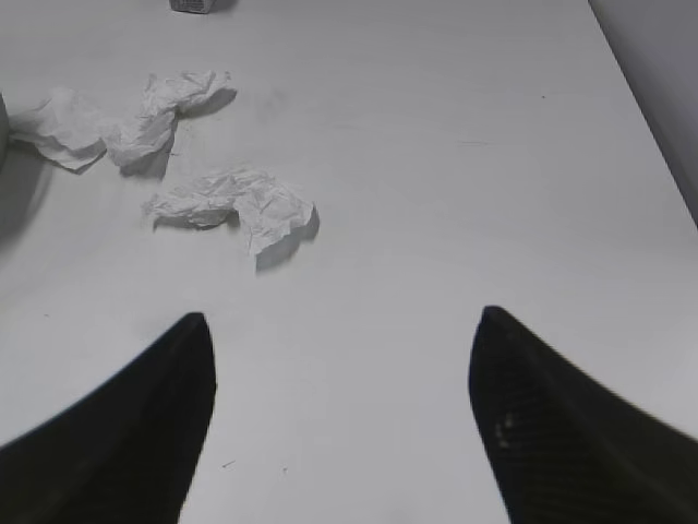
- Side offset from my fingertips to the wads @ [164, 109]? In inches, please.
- 5.7 inches to the left
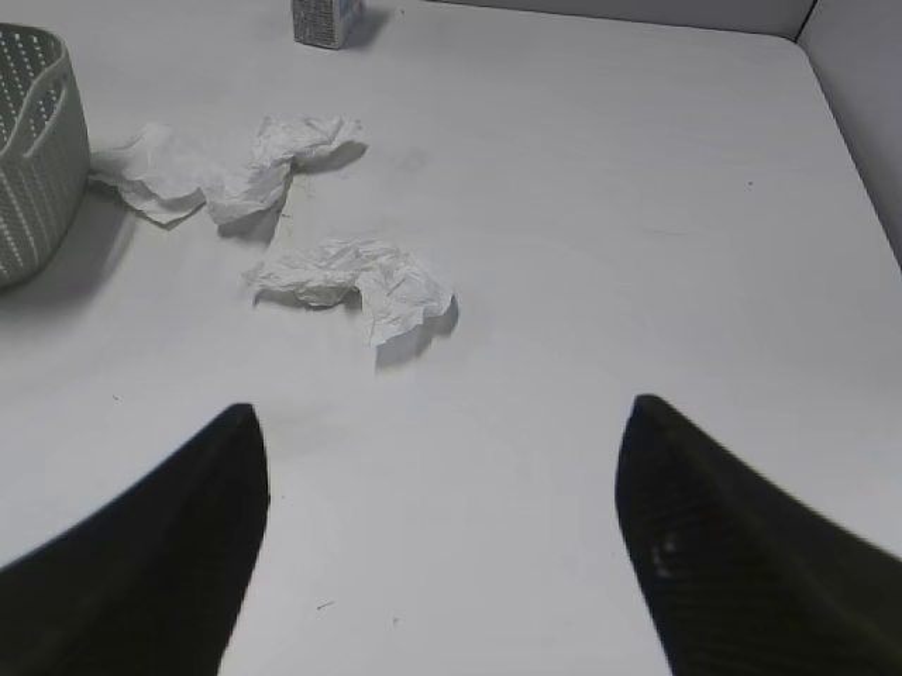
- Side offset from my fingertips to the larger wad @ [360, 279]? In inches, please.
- 1.8 inches to the left
